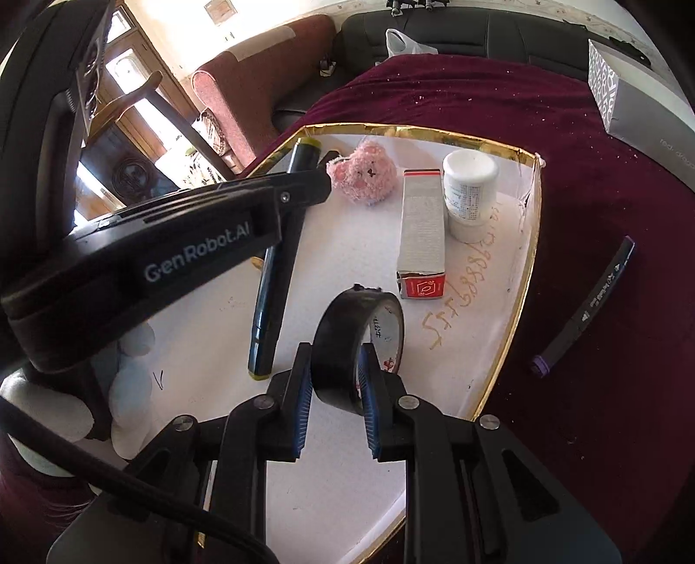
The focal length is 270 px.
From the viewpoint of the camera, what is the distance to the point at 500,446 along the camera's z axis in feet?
0.17

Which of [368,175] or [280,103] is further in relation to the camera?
[280,103]

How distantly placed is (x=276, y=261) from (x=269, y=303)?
2.3 centimetres

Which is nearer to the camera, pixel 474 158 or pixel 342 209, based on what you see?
pixel 474 158

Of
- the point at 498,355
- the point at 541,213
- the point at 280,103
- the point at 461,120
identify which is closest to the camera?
the point at 498,355

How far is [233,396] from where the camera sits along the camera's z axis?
0.16 m

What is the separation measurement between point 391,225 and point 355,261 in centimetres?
3.9

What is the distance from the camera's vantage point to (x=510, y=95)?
235 mm

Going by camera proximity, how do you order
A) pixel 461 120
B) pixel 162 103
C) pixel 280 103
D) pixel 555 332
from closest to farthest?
pixel 555 332
pixel 461 120
pixel 162 103
pixel 280 103

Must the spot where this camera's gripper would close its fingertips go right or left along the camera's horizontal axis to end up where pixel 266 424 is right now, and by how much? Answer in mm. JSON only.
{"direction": "left", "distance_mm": 21}

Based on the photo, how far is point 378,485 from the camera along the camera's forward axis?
0.354ft

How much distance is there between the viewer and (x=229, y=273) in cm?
21.6

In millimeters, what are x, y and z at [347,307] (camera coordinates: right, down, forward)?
(6, 9, 114)

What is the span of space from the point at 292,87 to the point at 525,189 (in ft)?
4.41

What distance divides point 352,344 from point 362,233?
110 mm

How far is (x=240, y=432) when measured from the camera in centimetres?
6.3

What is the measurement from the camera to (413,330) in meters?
0.14

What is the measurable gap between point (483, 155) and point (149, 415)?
309 mm

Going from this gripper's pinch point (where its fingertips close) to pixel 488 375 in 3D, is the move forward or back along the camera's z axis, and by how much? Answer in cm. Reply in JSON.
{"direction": "back", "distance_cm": 3.9}

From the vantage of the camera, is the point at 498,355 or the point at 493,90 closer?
the point at 498,355

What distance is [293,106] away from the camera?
3.314 feet

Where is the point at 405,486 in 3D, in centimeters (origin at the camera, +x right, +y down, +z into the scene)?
(3.6, 10.1, 10.3)

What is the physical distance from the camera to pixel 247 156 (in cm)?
118.2

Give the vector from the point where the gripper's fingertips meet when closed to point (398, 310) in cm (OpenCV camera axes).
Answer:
(3.1, -2.4, 0.1)

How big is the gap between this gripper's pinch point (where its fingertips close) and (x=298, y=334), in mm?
46

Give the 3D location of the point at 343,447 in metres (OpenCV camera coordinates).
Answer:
(0.005, 0.087, 0.124)

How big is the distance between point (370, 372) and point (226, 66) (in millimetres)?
1250
